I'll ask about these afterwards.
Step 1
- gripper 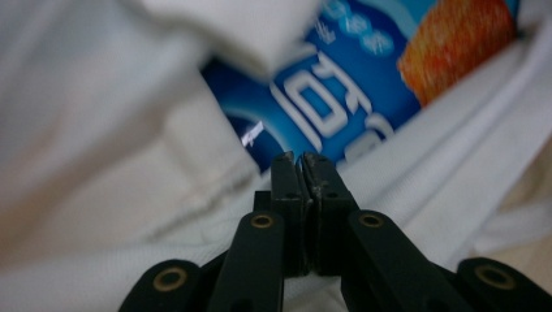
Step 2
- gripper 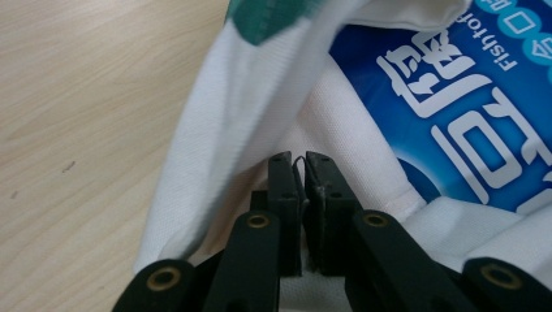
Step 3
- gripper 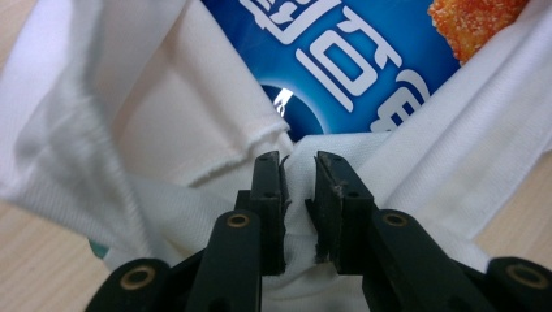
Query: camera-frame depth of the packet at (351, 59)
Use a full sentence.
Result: Seen from the camera, the packet at (351, 59) lies at a depth of 0.131 m.
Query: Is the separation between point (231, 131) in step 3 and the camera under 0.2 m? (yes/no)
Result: Yes.
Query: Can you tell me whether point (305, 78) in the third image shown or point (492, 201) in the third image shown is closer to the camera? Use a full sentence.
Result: The nearer to the camera, of point (305, 78) in the third image shown and point (492, 201) in the third image shown, is point (492, 201) in the third image shown.
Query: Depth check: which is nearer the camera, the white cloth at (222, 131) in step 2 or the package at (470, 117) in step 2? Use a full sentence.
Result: Between the package at (470, 117) in step 2 and the white cloth at (222, 131) in step 2, the nearer to the camera turns out to be the white cloth.
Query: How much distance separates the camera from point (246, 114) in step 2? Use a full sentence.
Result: In camera coordinates, point (246, 114) in step 2 has a depth of 0.091 m.
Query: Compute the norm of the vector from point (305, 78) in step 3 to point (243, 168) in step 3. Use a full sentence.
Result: The distance separating point (305, 78) in step 3 and point (243, 168) in step 3 is roughly 0.052 m.
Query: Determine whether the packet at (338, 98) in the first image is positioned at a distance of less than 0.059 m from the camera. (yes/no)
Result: No.
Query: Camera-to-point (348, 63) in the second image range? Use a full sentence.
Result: The picture puts point (348, 63) in the second image at a depth of 0.133 m.
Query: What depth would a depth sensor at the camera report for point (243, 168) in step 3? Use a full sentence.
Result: Measured from the camera, point (243, 168) in step 3 is 0.114 m away.
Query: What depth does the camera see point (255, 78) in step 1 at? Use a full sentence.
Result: From the look of it, point (255, 78) in step 1 is 0.137 m from the camera.
